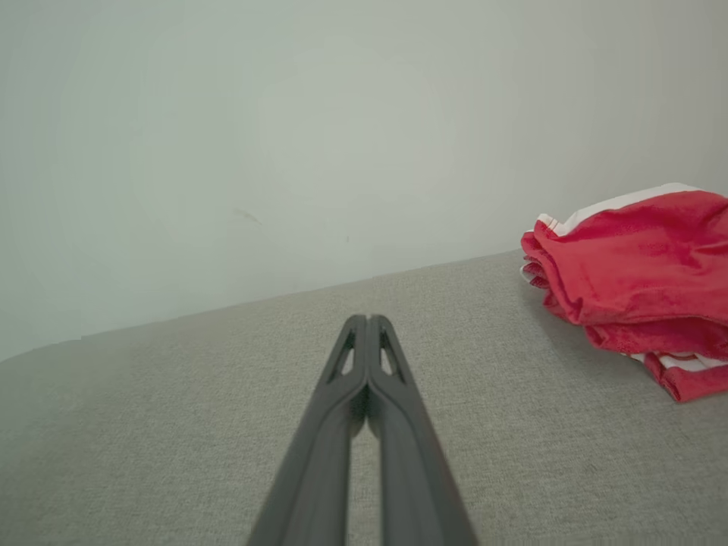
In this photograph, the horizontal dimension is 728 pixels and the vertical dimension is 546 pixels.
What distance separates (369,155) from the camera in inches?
23.96

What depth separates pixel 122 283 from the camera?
0.734m

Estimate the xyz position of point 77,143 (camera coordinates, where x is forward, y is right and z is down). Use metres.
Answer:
(0.640, -0.487, -0.219)

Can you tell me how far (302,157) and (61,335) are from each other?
0.677 metres

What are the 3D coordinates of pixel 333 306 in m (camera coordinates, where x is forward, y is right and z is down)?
(0.403, -0.036, 0.037)

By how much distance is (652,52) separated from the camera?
0.524 metres

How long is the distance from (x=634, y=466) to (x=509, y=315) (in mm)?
149

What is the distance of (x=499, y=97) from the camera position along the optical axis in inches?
22.17

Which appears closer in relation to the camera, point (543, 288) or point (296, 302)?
point (543, 288)

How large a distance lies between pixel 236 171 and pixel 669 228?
588mm

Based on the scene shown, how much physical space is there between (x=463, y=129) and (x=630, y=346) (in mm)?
461

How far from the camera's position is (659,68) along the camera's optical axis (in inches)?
20.87

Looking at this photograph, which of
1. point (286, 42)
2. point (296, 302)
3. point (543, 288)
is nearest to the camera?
point (543, 288)

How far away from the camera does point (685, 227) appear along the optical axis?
261mm

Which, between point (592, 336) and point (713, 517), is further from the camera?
point (592, 336)

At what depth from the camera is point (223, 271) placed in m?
0.706

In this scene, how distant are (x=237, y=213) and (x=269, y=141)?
5.37 inches

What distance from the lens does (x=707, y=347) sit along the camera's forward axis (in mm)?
200

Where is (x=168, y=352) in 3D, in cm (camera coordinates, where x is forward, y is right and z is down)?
(39.6, -21.3, 8.6)

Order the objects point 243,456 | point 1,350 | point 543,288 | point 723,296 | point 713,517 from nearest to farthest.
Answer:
point 713,517, point 723,296, point 243,456, point 543,288, point 1,350

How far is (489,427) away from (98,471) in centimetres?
27.2

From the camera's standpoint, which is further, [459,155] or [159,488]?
[459,155]

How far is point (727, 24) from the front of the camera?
19.71 inches
